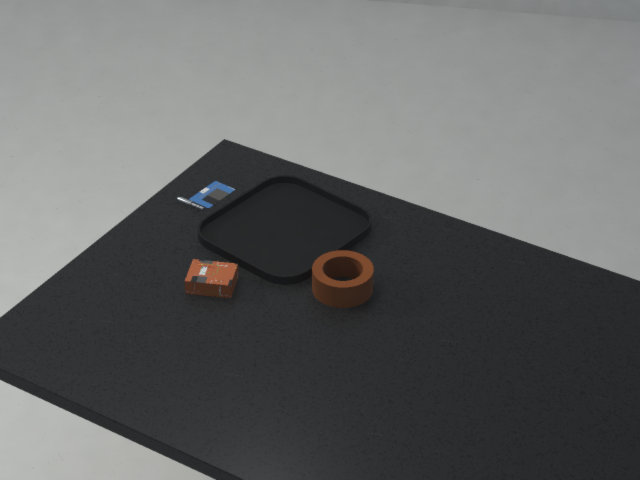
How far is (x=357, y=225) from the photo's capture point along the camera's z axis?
2924 millimetres

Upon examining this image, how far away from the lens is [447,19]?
5.576 metres

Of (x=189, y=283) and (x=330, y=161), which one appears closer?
(x=189, y=283)

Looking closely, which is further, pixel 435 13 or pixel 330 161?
pixel 435 13

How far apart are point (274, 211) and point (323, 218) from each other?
102mm

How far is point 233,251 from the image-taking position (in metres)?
2.852

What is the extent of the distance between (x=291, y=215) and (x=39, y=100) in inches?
92.98

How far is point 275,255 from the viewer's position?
284.2 cm

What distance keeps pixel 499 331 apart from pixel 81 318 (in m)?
0.767

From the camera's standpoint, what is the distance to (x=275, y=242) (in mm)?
2877

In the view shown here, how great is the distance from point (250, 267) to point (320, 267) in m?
0.147

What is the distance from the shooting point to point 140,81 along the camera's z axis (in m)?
5.191

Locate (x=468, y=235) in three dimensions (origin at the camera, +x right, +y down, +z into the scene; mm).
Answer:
(295, -9, 2902)

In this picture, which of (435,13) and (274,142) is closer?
(274,142)

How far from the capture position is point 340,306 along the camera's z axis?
106.87 inches

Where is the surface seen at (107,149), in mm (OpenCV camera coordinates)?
(-702, -299, 4829)

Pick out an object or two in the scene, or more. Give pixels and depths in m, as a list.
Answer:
- card [212, 194]: 3.015 m

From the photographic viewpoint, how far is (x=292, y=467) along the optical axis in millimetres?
2381
